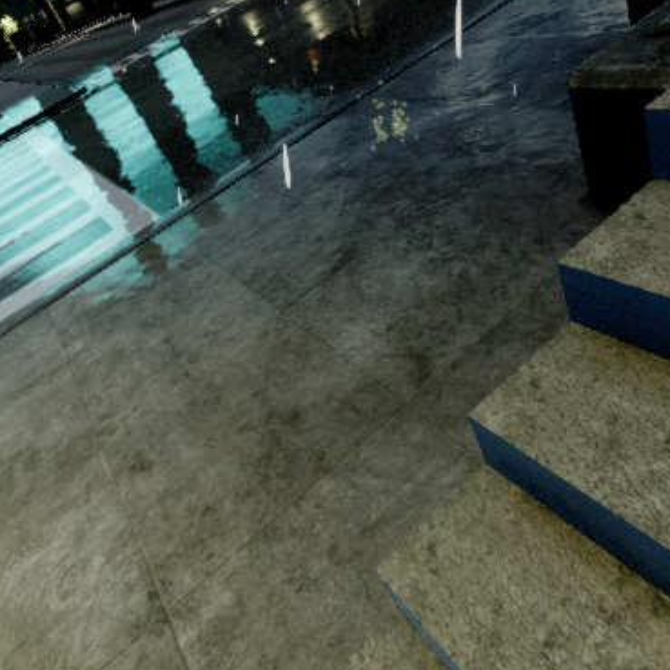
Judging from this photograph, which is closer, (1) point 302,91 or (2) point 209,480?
(2) point 209,480

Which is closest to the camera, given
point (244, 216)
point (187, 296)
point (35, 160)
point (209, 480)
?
point (209, 480)

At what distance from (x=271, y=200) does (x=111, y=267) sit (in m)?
1.73

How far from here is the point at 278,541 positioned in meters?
2.61

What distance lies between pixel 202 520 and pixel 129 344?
1.88 m

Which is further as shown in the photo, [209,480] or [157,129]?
[157,129]

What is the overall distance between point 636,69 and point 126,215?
6210 millimetres

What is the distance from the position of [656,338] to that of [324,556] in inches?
58.1

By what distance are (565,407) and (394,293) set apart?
1820 millimetres

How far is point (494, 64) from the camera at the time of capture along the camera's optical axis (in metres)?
5.68

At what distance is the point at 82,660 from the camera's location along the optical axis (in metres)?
2.54

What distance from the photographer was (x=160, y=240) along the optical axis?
5.53 metres

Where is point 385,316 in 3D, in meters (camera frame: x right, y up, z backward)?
(0.28, 0.13, -3.43)

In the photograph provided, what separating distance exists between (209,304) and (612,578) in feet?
10.4

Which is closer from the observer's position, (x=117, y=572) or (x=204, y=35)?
(x=117, y=572)

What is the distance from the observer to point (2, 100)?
94.0 ft

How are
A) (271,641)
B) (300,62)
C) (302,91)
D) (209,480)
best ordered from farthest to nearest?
(300,62), (302,91), (209,480), (271,641)

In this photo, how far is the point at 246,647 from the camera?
2344 mm

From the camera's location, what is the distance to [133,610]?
8.60ft

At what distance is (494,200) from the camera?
390 cm

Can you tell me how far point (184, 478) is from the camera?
308 centimetres

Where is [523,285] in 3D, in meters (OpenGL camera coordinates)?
(0.99, 0.29, -3.21)

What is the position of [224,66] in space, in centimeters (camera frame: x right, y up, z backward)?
(-259, 629, -1261)
